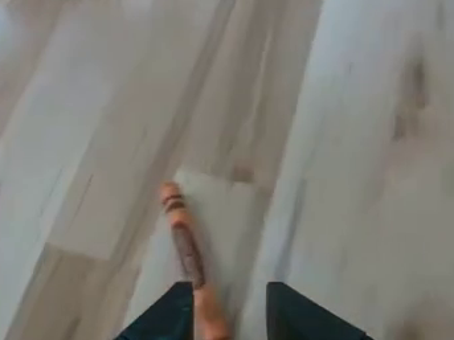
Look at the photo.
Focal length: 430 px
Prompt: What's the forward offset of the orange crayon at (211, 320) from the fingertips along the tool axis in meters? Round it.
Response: 0.04

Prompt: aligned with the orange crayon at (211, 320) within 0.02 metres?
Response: No.

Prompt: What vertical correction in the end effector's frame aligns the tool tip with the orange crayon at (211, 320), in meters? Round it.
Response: down: 0.03

